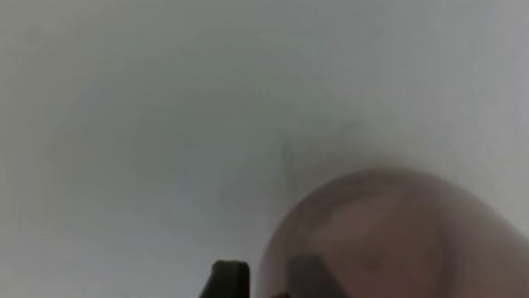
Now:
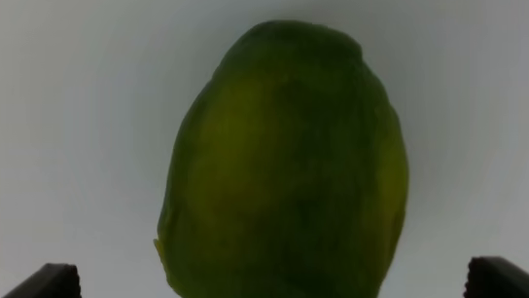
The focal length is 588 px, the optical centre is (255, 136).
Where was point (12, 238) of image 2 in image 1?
out of view
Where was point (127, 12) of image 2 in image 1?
out of view
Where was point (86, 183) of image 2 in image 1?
out of view
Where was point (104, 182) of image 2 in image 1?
out of view
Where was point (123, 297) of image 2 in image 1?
out of view
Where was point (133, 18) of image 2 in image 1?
out of view
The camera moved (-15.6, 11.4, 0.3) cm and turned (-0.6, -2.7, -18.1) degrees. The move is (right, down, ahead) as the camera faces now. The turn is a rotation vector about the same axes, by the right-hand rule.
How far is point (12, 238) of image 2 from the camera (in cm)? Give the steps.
Match in image 1: out of view, so can't triangulate
Estimated depth: about 19.6 cm
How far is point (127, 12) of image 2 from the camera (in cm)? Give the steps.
Match in image 1: out of view, so can't triangulate
Estimated depth: about 17.9 cm
